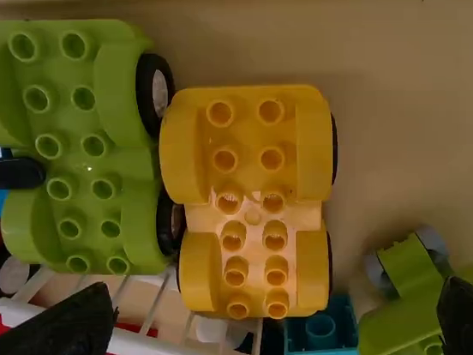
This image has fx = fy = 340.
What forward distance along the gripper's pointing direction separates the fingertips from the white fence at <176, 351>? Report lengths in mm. Approx. 12 millimeters.
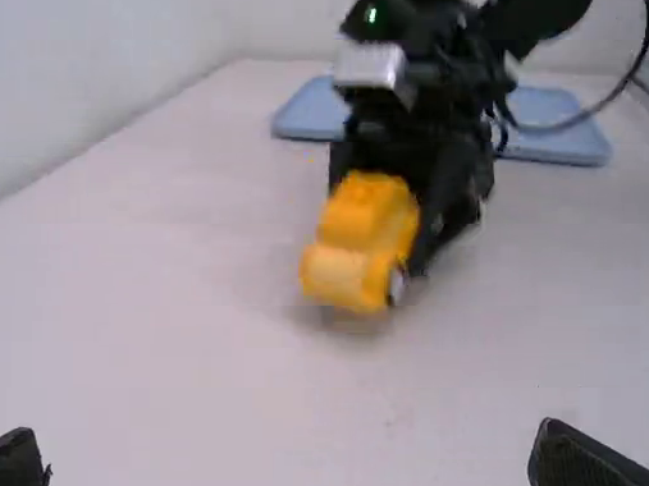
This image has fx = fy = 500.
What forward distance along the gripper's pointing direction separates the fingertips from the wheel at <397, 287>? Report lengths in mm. Approx. 184 millimeters.
